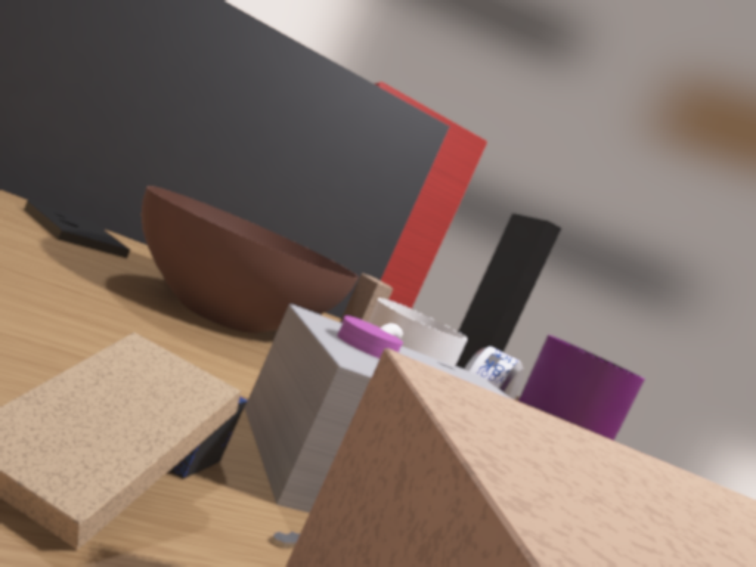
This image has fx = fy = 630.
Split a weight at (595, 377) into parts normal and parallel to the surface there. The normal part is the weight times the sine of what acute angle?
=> About 1°
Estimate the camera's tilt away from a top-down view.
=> About 86°
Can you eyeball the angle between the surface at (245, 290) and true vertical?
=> About 34°
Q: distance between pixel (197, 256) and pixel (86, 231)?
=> About 8.8 in
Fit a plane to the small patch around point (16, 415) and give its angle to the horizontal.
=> About 25°
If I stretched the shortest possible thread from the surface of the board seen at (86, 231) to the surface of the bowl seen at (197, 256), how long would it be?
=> About 2.5 in
